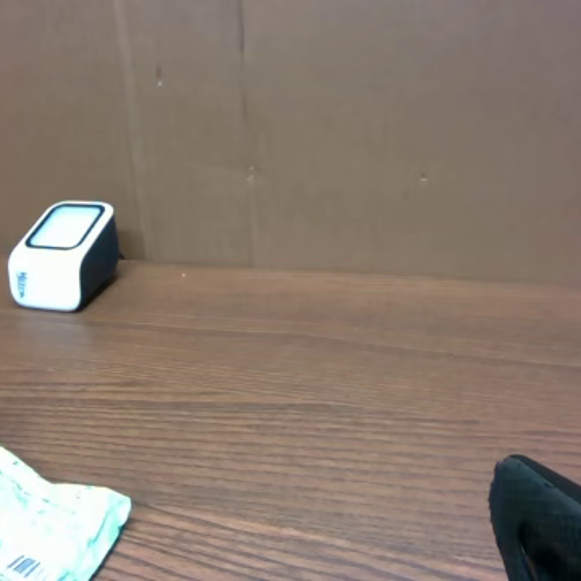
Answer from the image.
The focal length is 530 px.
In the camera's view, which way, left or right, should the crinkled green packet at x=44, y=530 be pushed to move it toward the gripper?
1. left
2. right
2
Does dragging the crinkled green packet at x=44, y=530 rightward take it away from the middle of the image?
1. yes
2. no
2
